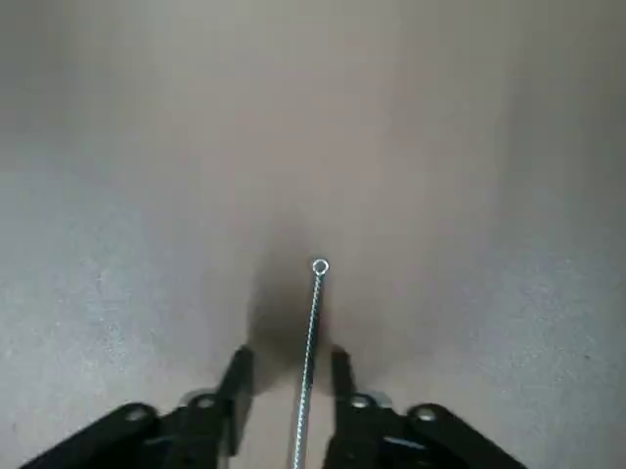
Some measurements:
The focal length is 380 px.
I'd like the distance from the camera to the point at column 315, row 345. Maybe 155 millimeters.
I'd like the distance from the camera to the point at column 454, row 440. Maybe 91 millimeters.
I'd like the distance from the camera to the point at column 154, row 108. Maybe 148 millimeters.
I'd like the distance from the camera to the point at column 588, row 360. Maybe 156 millimeters.
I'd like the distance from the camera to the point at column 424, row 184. Maybe 150 millimeters.
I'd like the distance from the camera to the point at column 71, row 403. Maybe 158 millimeters.
